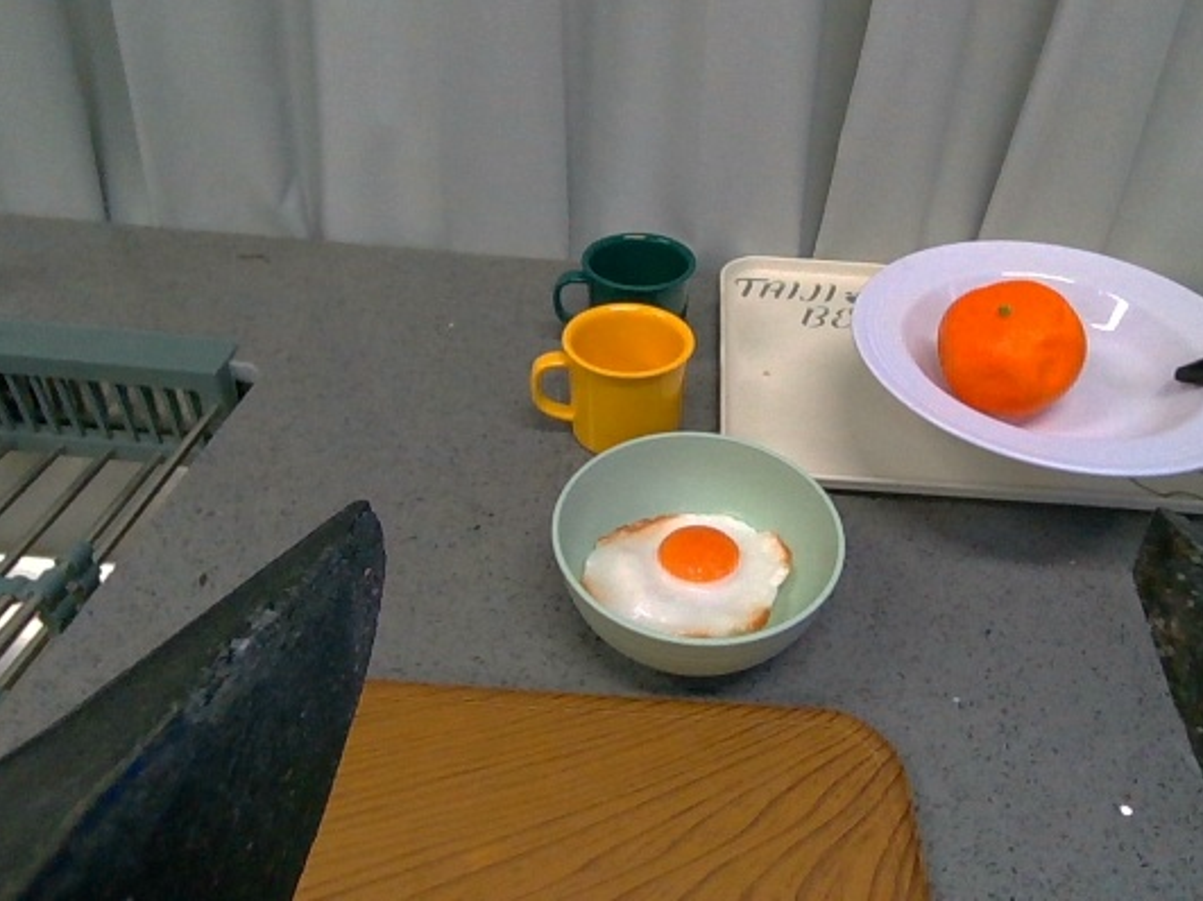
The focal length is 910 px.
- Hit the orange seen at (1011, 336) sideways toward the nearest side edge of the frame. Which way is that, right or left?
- right
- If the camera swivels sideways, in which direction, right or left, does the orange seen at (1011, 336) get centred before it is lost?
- right
